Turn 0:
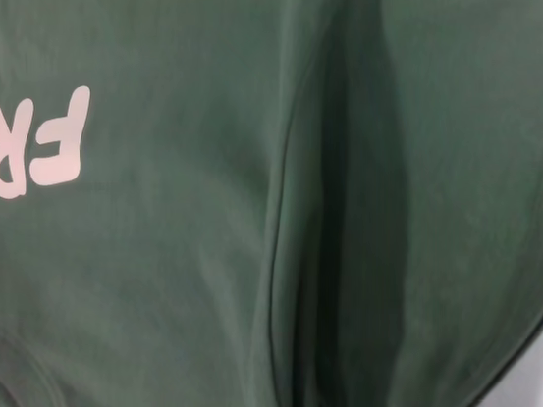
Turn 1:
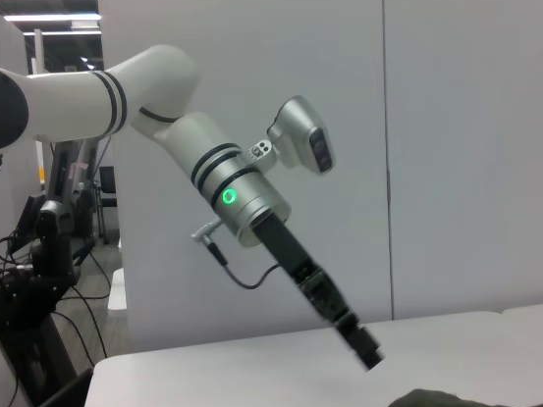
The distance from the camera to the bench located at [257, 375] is 72.8 cm.
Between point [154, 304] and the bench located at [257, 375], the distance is 22.2 cm.
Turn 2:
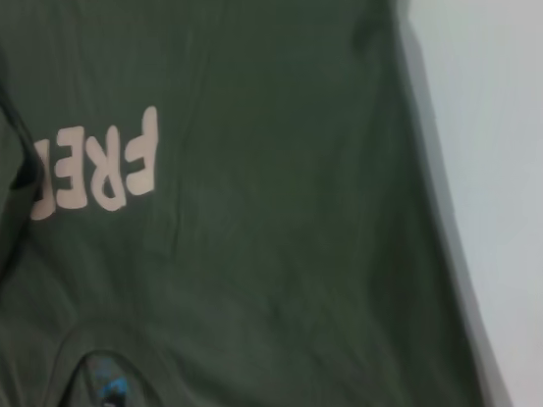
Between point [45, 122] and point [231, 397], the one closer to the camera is point [231, 397].
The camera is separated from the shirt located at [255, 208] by 28.9 cm.
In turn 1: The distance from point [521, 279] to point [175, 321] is 56.0 cm.
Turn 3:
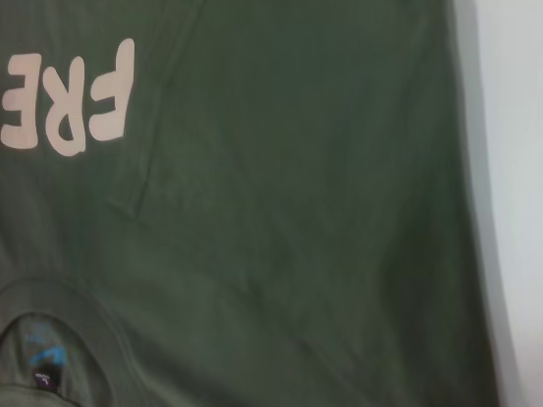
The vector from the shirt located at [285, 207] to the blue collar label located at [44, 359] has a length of 18.8 cm.
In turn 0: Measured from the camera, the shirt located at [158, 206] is 26.1 cm away.
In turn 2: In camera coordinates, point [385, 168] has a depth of 24.2 cm.
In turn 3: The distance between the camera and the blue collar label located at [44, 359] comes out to 34.1 cm.
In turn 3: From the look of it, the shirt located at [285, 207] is 24.0 cm from the camera.
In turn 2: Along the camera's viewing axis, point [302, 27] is 26.4 cm out.
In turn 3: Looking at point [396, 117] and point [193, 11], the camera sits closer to point [396, 117].
